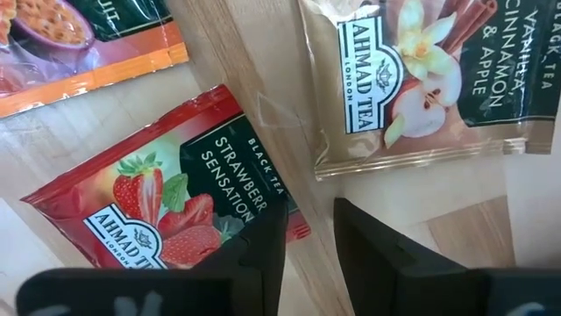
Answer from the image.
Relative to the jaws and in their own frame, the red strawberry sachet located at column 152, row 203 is 5.4 centimeters left, 0.8 centimeters up and 1.1 centimeters back.
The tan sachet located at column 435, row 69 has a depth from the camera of 8.6 centimeters.
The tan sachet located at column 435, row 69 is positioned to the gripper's right.
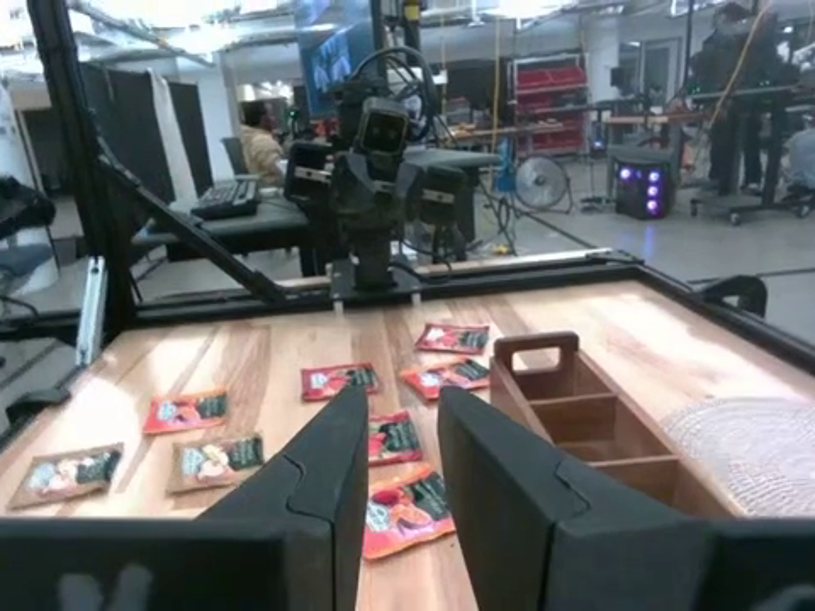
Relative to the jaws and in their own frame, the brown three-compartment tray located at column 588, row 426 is 16.0 centimeters right, 16.1 centimeters down and 24.2 centimeters forward.
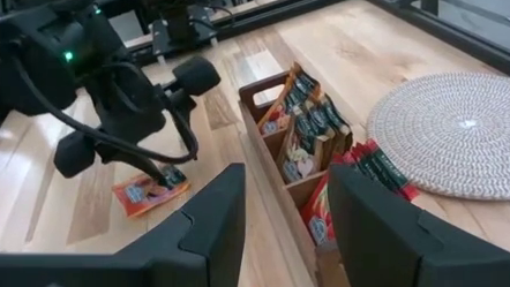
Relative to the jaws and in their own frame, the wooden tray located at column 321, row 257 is 3.6 centimeters right, 12.3 centimeters down and 10.4 centimeters forward.
